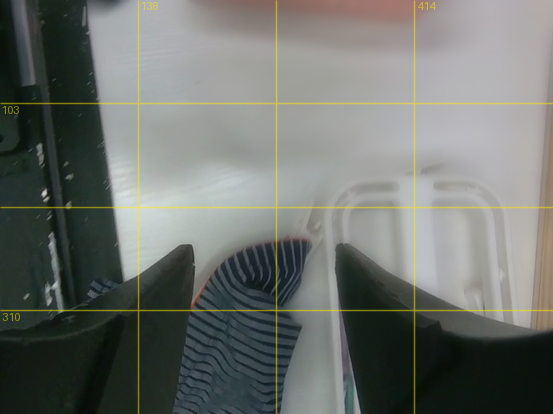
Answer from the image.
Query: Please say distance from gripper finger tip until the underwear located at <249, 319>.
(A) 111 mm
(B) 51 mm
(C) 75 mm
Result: A
